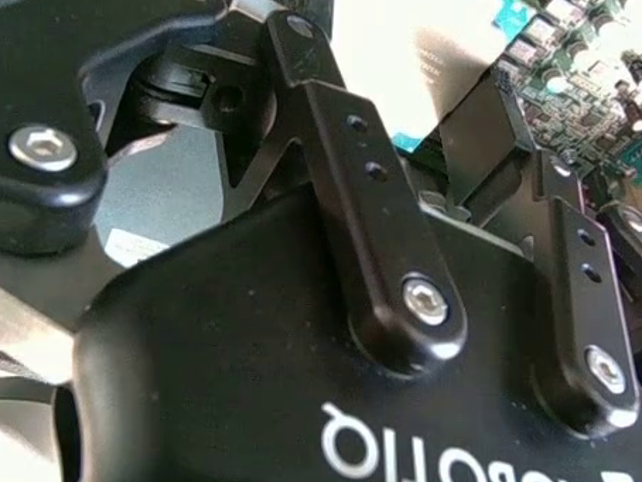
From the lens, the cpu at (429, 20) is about 0.124 m away.
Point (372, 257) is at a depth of 0.063 m.
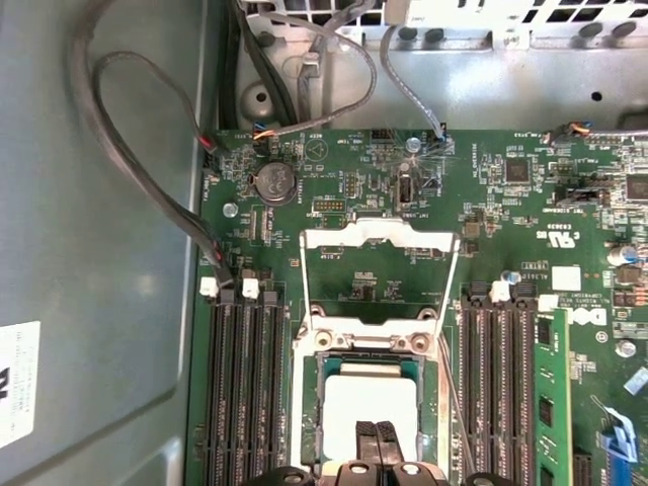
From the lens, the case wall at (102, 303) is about 0.137 m away.
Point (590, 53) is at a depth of 0.220 m.
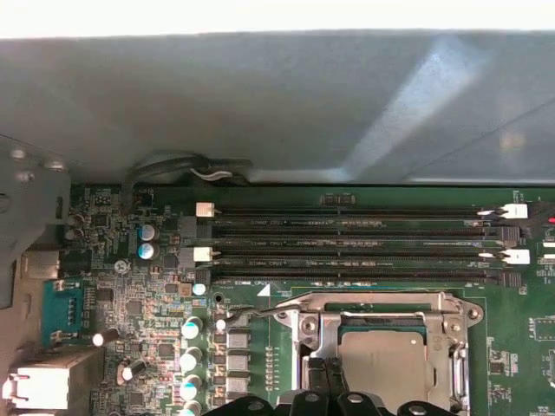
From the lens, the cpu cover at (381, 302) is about 0.168 m away.
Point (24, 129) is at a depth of 0.096 m.
